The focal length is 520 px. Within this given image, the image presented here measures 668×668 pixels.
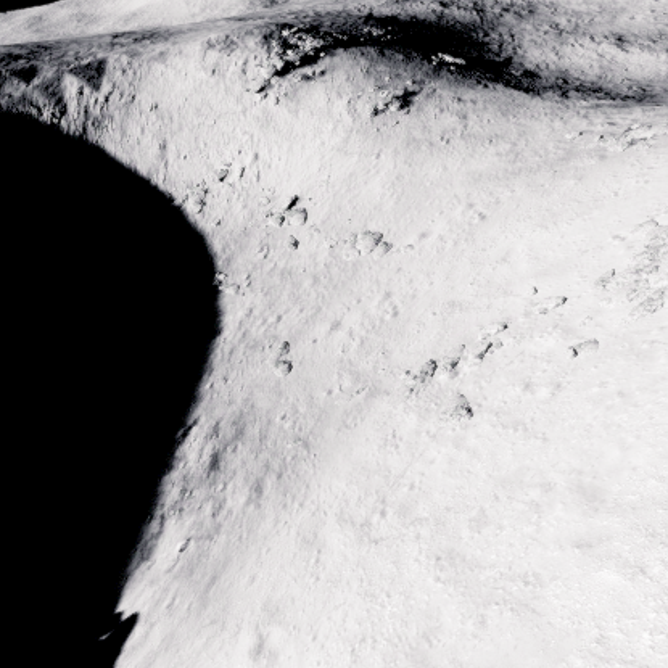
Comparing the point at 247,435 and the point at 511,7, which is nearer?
the point at 247,435

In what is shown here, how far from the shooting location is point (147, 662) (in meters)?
13.5

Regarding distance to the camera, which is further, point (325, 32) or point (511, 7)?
point (511, 7)

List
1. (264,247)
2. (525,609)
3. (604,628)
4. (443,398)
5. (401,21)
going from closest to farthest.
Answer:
(604,628) < (525,609) < (443,398) < (264,247) < (401,21)

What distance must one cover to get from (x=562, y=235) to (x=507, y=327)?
20.6ft

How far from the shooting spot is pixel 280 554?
1490cm

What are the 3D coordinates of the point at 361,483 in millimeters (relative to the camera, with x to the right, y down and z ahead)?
(872, 4524, 15887)

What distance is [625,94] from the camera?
39.6m

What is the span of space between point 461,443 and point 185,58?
180 feet

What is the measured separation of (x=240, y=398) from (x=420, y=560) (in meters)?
16.2

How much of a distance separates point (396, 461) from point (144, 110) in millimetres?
49663

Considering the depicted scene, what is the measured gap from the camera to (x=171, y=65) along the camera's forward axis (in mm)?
54090

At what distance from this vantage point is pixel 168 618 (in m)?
14.7

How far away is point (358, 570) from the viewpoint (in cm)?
1241

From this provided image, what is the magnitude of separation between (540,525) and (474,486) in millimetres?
2692

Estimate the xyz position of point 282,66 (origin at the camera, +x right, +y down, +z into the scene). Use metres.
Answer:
(-5.02, -26.51, 50.22)

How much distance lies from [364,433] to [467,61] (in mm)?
46836

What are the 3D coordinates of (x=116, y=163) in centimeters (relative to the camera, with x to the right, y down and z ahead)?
(-2088, -1660, 5054)

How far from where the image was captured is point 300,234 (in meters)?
39.3

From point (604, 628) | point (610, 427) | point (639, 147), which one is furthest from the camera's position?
point (639, 147)

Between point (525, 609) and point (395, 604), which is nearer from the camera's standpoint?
point (525, 609)

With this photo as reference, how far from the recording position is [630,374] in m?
11.5

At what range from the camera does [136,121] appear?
5187cm
